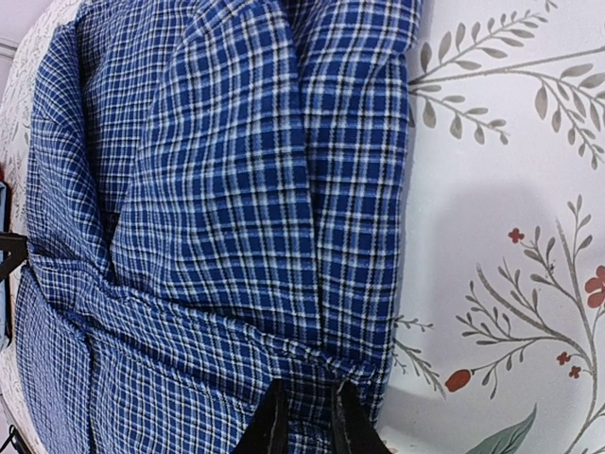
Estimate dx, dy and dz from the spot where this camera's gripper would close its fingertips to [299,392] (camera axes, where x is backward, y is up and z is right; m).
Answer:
(0.007, 0.003, -0.003)

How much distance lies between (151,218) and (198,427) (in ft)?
0.264

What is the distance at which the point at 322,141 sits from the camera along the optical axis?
0.083m

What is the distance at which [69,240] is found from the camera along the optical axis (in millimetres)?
147

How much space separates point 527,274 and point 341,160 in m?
0.060

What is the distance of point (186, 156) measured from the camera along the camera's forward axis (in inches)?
3.66

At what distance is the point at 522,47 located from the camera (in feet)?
0.237

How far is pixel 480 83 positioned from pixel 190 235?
0.099 m

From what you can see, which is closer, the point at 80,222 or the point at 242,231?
the point at 242,231

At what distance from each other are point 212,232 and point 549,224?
0.097 m

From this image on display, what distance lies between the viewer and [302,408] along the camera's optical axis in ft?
0.240

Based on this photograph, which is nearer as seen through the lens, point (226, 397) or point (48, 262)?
point (226, 397)

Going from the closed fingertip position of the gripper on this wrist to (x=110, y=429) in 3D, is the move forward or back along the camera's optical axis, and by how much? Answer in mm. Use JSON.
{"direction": "forward", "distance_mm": 22}

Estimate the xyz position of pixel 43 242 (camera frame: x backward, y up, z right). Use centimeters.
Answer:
(-17.5, -1.2, -18.4)

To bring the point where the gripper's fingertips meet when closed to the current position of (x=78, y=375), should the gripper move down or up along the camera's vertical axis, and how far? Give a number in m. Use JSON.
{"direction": "down", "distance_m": 0.028}

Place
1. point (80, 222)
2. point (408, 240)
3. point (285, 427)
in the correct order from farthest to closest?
1. point (80, 222)
2. point (408, 240)
3. point (285, 427)

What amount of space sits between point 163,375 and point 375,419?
82mm

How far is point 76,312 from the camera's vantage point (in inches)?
5.45

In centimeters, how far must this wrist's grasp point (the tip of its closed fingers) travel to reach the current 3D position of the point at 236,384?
2.5

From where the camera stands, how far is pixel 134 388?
0.115 metres

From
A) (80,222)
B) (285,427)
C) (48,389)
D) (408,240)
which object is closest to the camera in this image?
(285,427)

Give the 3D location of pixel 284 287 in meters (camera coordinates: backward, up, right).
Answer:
(-0.091, -0.018, -0.006)

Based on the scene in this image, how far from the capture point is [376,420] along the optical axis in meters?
0.088

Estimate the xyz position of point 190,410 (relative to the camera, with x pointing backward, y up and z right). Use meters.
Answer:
(-0.104, -0.070, -0.043)

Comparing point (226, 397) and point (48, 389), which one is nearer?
point (226, 397)

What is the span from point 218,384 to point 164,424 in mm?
38

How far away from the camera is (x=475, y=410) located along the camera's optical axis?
7.6 centimetres
